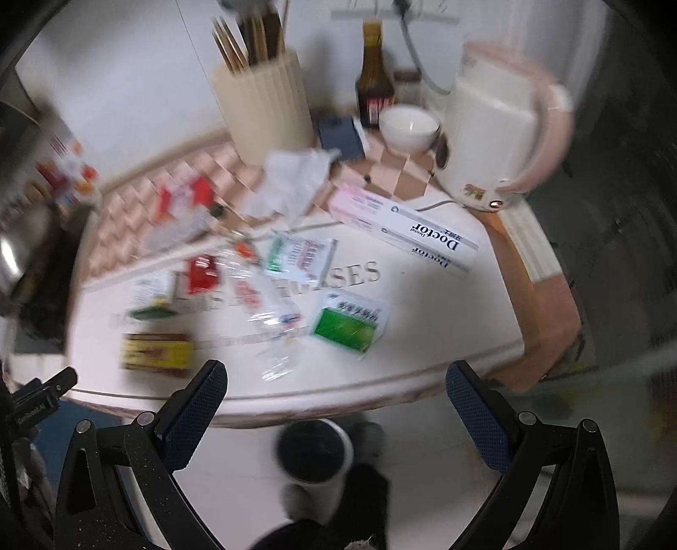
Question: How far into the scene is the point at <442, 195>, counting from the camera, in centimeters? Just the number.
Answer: 36.4

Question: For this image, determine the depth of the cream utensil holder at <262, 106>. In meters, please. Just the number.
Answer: 0.327

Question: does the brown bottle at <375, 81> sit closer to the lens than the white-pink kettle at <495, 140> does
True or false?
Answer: false

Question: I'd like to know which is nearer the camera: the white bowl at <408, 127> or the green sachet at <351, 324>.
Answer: green sachet

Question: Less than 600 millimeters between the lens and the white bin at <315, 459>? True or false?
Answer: false

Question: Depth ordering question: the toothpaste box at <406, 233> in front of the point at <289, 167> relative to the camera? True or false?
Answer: true

